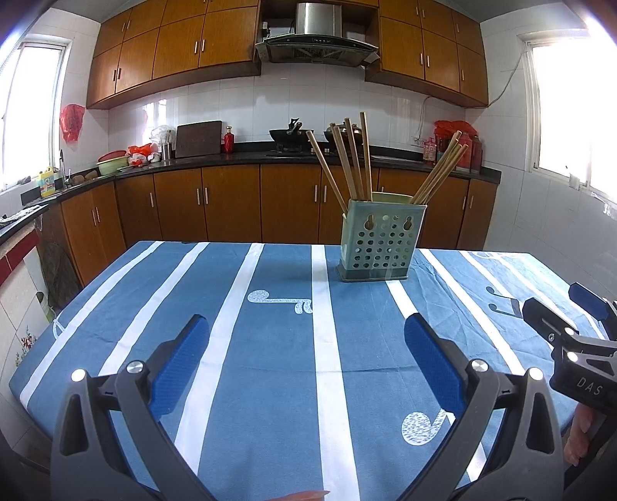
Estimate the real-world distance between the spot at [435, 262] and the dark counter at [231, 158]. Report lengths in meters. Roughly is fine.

1.30 meters

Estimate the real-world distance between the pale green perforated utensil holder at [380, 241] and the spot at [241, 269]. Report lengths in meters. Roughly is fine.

0.24 meters

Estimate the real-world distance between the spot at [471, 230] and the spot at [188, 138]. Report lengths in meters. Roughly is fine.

2.43 meters

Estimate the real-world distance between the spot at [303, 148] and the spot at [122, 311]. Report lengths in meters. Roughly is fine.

1.50 meters

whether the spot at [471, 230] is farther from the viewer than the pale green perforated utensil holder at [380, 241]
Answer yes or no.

Yes

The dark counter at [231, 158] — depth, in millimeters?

1336 millimeters

